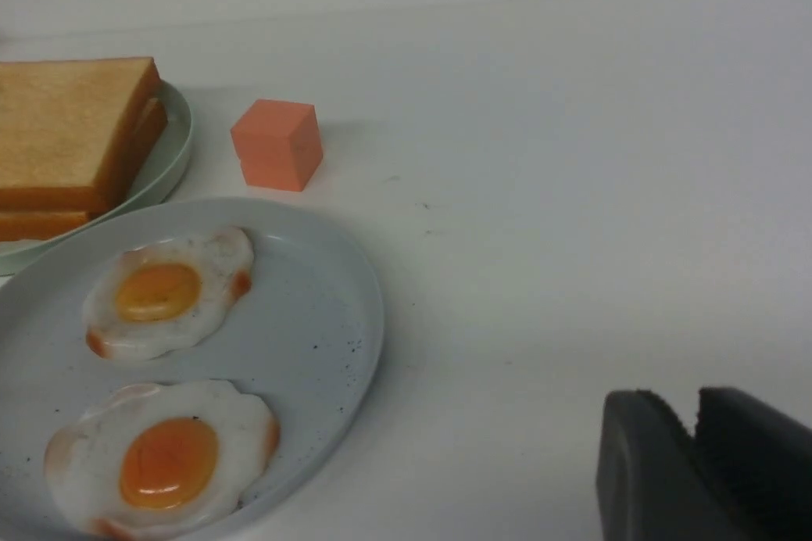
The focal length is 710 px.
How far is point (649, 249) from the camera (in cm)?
33.2
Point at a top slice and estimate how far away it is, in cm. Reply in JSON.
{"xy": [21, 145], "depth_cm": 37.7}
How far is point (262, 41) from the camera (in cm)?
53.8
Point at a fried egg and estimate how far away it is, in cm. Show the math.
Position in the image: (153, 465)
Opposite edges: (43, 468), (272, 454)
Apparent span = √((272 − 43)² + (468 − 454)²) = 229 px
Actual span ≈ 8.8 cm
Distance = focal length × actual span / apparent span = 710 × 8.8 / 229 = 27.3 cm
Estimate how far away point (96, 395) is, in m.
0.296
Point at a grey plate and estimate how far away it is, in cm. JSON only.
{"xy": [295, 342], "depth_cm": 30.7}
